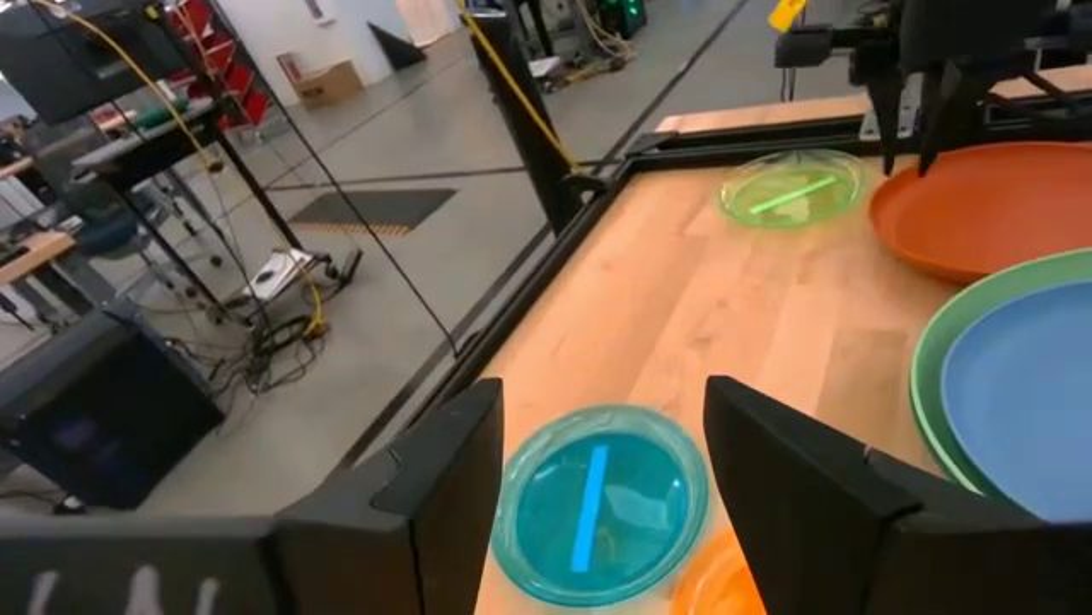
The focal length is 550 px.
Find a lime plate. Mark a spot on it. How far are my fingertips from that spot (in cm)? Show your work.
Where the fingertips would meet: pixel (601, 409), depth ≈ 11.0 cm
Lime plate: pixel (789, 188), depth ≈ 60.2 cm
Forward = object depth − fingertip depth = 60.2 − 11.0 = 49.2 cm
Right of the fingertips ≈ 25.1 cm
Down from the fingertips ≈ -15.5 cm
Distance = √(forward² + right² + down²) = √(49.2² + 25.1² + (-15.5)²) = 57.4 cm
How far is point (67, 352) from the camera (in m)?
1.880
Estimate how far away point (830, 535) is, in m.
0.065
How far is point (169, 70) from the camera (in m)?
2.217
